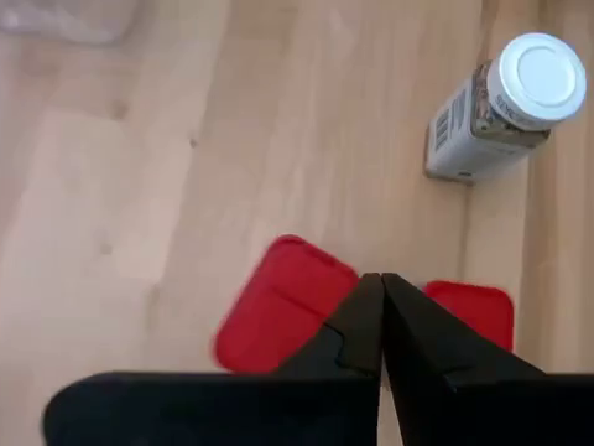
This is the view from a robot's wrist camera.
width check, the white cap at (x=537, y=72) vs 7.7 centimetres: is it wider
No.
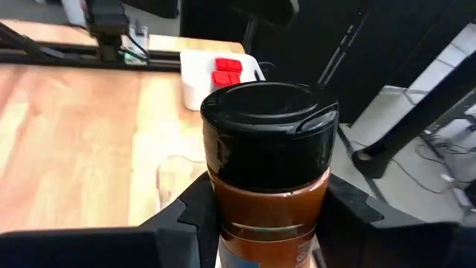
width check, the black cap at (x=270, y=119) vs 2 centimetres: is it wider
Yes.
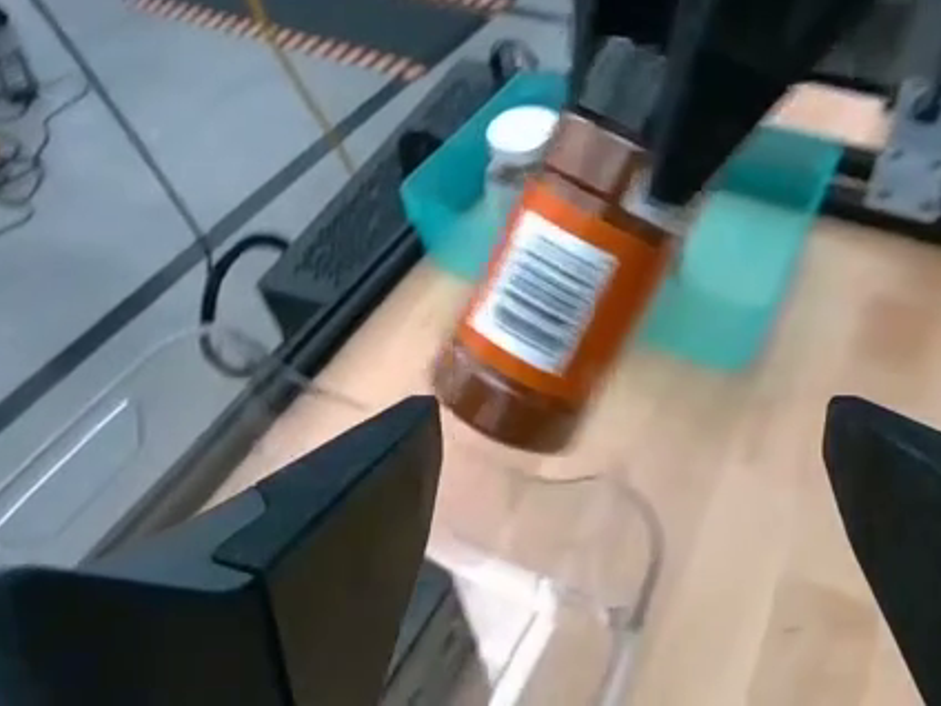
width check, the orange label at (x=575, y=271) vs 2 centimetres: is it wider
Yes.
